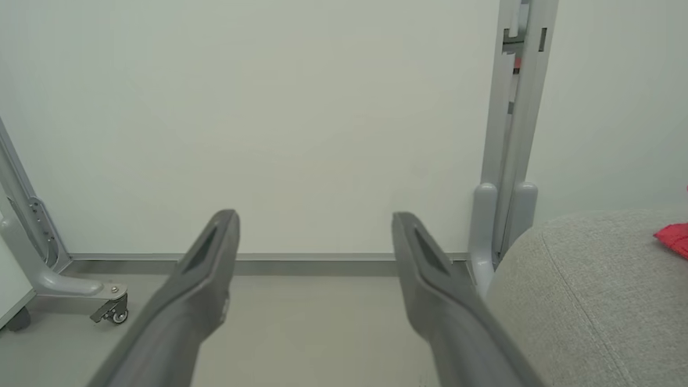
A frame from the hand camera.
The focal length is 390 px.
Operator: Are the camera and the surface at (302, 101) separated by more than 500 mm? (Y/N)
Robot: Y
Operator: Distance from the surface at (508, 111) to the surface at (226, 382), in mm? A rough figure will do.
Robot: 653 mm
Operator: What's the spatial distance between the surface at (302, 101) and the surface at (444, 139), in mm? A rough figure will do.
Robot: 253 mm
Operator: Where along the depth axis is the surface at (123, 16), counting from the camera, in mm? A rough figure will do.
Robot: 589 mm
Operator: Tell me how far into the scene the surface at (226, 382) sits, measured from the camera. Give it in mm. A rough figure will do.
Robot: 625 mm
Operator: Can you tell how far the surface at (508, 111) is from the camera, in mm? A rough figure will do.
Robot: 658 mm
